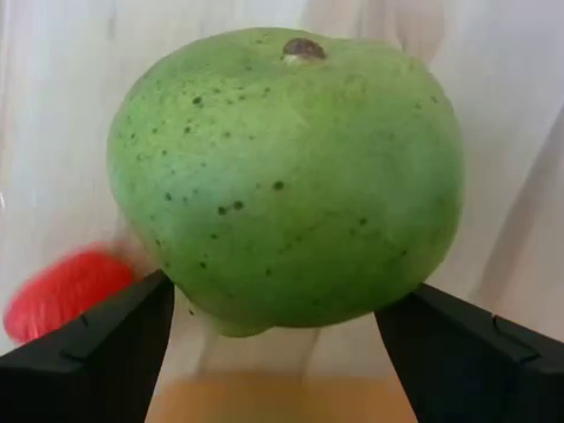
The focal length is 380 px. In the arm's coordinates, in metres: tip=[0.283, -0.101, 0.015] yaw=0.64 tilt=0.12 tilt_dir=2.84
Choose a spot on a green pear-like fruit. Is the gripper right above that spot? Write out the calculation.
Green pear-like fruit: pixel (286, 176)
Going straight down, the gripper lands at: (274, 248)
Error right in the image ≈ 0.000 m
Error up in the image ≈ 0.036 m
Image right, in the arm's axes = (cos(yaw), sin(yaw)) = (cos(0.64), sin(0.64)) = (0.802, 0.597)
Image up, in the arm's axes = (-sin(yaw), cos(yaw)) = (-0.597, 0.802)
Move = error right * image right + error up * image up = 0.000 * (0.802, 0.597) + 0.036 * (-0.597, 0.802) = (-0.021, 0.029) m
Target = tip + move = (0.283, -0.101) + (-0.021, 0.029) = (0.262, -0.072) m
Distance to move = sqrt((-0.021)^2 + 0.029^2) = 0.036 m
Lined up (within 0.02 m)? 0.036 >= 0.02, so no
